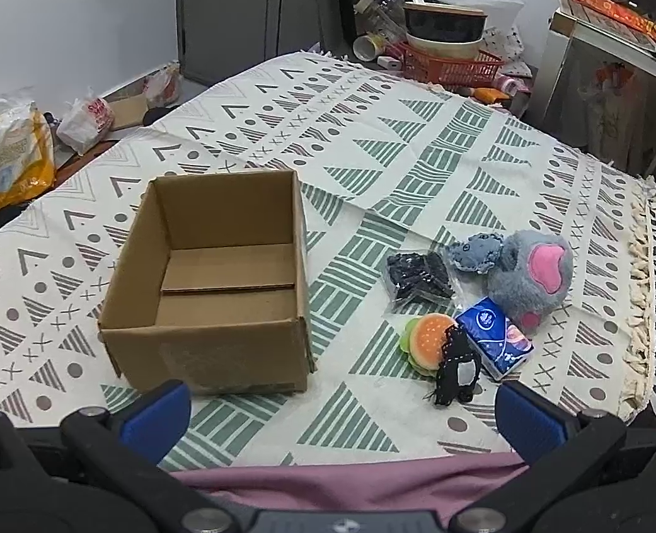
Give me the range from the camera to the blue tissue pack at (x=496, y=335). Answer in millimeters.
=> approximately 416 millimeters
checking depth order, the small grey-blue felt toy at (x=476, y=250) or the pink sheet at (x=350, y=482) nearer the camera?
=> the pink sheet
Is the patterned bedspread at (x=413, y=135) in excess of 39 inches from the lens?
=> no
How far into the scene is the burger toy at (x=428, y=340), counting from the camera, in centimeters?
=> approximately 39.7 centimeters
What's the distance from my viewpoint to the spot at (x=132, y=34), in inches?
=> approximately 58.1 inches
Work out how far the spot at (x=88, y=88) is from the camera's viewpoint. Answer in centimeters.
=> approximately 142.0 centimeters
